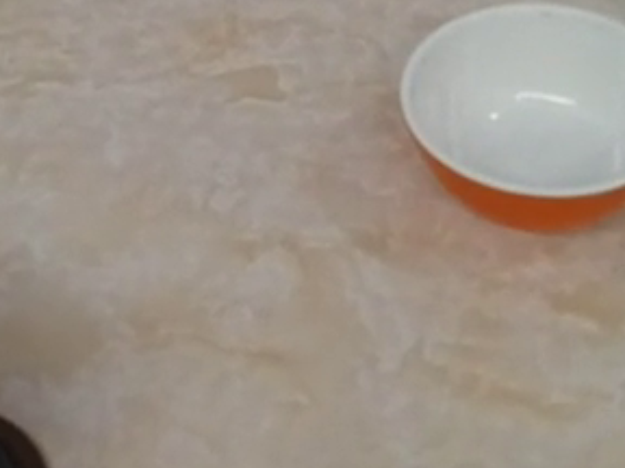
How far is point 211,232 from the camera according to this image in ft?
1.601

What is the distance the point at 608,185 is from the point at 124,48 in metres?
0.278

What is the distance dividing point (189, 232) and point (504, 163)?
0.466ft

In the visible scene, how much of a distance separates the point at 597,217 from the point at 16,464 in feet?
0.865

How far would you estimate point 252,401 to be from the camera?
428 millimetres

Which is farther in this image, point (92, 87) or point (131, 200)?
point (92, 87)

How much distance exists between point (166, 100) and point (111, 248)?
0.098 meters

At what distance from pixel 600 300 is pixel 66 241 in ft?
0.763

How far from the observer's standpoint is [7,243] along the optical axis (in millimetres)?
491

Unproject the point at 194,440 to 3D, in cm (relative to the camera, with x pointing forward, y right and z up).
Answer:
(41.8, -4.4, -7.9)

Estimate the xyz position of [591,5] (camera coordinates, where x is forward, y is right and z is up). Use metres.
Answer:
(0.575, 0.149, 0.120)

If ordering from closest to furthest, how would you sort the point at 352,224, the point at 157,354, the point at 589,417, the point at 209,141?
the point at 589,417 < the point at 157,354 < the point at 352,224 < the point at 209,141

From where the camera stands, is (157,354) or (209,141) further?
(209,141)

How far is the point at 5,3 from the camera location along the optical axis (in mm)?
616

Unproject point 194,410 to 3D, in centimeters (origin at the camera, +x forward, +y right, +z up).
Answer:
(42.7, -4.5, -6.9)

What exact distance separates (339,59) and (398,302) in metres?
0.158

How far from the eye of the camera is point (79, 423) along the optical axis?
0.425 meters

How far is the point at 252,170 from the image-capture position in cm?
51.2

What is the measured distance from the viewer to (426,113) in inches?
18.43

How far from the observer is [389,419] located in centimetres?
42.0

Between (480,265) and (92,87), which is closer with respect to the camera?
(480,265)

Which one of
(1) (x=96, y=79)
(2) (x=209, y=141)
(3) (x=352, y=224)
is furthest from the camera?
(1) (x=96, y=79)

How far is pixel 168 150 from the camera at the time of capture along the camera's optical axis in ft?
1.718
